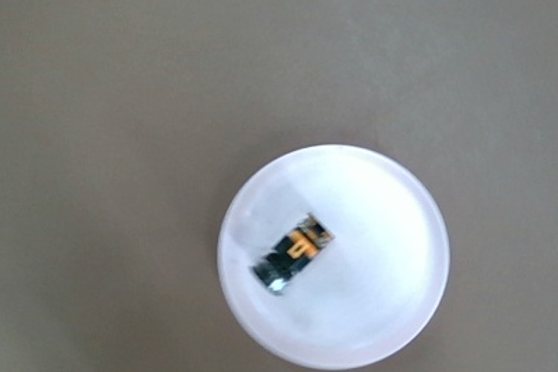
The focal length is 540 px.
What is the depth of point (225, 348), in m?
0.479
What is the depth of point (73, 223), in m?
0.474
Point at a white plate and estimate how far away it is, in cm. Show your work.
Position in the image: (369, 292)
Edge pixels: (218, 257), (448, 257)
Apparent span = 448 - 218 = 230 px
Real span ≈ 18.6 cm
Depth = focal length * real span / apparent span = 540 * 18.6 / 230 = 43.7 cm
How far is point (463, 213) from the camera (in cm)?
43.8
